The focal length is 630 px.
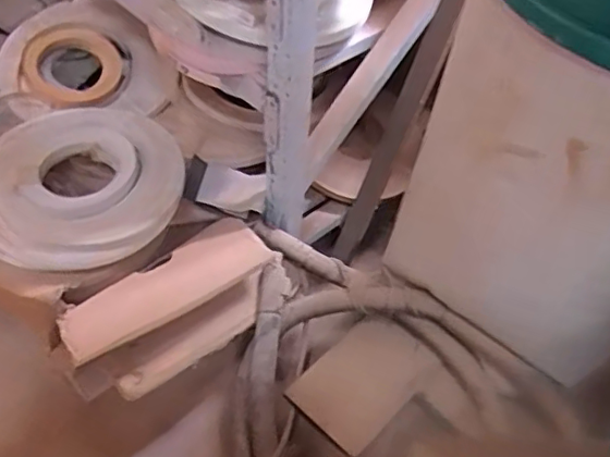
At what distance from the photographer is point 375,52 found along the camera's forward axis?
3.731ft

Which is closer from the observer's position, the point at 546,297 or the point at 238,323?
the point at 546,297

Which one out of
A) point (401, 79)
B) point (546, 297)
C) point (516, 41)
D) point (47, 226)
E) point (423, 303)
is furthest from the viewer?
point (401, 79)

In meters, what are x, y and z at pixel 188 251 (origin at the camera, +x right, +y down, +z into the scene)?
(-0.205, 0.041, 1.123)

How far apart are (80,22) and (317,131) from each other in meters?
0.610

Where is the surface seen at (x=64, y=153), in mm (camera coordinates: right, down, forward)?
(-417, -130, 1107)

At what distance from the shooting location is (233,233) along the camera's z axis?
3.740ft

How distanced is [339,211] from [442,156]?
0.512 m

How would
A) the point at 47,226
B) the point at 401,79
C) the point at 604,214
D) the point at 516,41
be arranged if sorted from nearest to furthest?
the point at 516,41 < the point at 604,214 < the point at 47,226 < the point at 401,79

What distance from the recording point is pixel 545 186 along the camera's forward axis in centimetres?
78.7

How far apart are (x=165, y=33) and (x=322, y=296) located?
0.554m

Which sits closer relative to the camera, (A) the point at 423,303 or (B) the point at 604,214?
(B) the point at 604,214

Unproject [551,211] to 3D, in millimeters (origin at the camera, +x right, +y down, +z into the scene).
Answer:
(322, -22, 809)

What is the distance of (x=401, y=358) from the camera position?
4.068 feet

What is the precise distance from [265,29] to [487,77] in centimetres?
37.5

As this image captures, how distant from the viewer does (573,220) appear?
80.2cm

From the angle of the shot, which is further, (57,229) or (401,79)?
(401,79)

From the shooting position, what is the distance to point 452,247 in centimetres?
96.7

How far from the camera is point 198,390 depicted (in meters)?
1.249

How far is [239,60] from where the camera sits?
1033 mm

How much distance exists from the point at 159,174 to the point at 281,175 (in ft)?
0.710

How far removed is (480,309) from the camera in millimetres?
1018

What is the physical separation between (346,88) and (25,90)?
63.8 cm
